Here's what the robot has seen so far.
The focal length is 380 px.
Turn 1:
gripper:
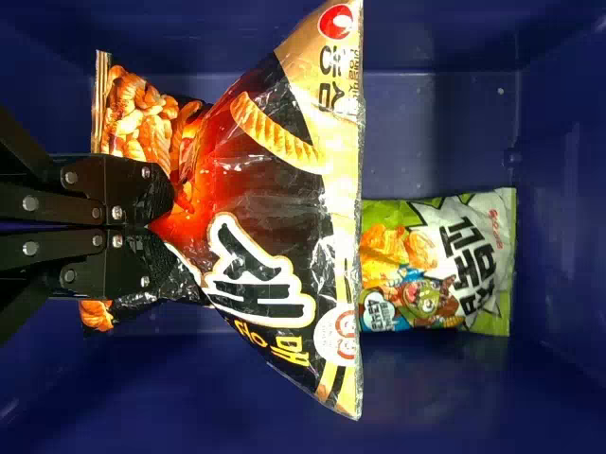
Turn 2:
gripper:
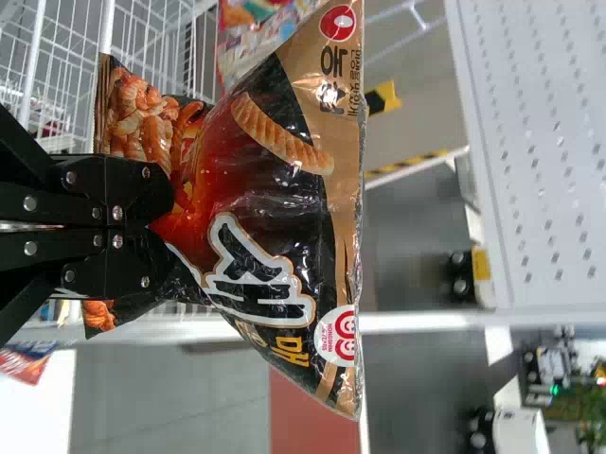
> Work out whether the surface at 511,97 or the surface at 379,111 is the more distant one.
surface at 379,111
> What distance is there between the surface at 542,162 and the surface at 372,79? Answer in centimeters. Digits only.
153.9
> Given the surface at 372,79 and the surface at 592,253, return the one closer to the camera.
surface at 592,253
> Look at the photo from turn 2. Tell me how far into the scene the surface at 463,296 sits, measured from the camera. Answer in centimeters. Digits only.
441.2
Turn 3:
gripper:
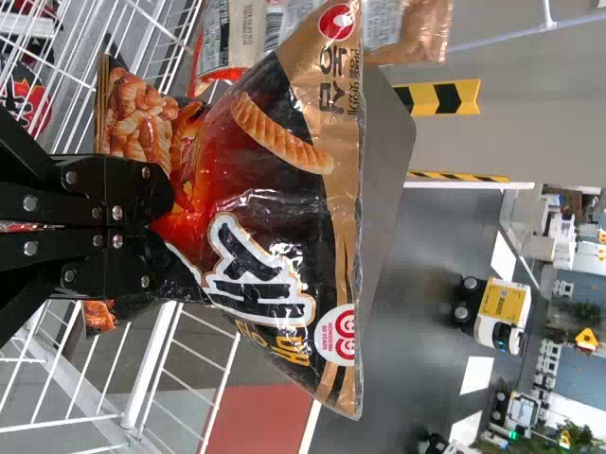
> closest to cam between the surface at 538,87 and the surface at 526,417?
surface at 538,87
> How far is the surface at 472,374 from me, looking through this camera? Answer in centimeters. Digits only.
502.5
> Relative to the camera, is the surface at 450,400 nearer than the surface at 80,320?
no
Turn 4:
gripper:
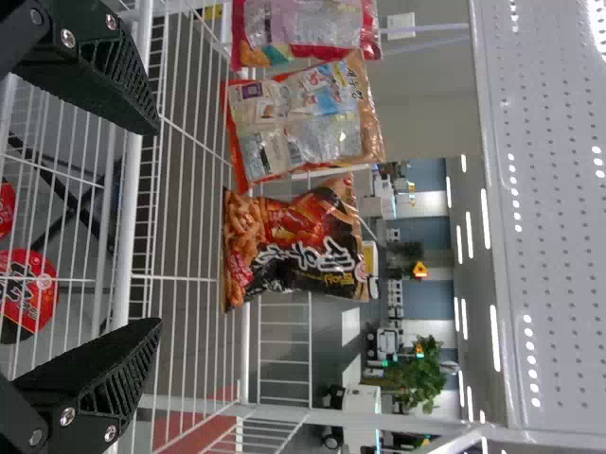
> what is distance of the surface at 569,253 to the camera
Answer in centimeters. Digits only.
45.4
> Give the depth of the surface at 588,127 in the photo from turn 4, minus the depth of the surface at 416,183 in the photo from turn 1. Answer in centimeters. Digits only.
24.7
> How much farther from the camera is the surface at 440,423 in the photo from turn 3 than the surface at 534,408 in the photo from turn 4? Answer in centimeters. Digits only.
389.6
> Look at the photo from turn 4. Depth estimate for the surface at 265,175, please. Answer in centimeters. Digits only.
50.8
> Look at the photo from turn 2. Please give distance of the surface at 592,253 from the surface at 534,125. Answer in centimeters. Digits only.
13.9
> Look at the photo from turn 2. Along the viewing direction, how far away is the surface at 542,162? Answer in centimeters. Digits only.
36.9
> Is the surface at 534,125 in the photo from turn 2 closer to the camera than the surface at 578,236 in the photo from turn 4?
yes
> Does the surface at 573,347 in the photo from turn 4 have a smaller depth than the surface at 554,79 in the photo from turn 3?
yes
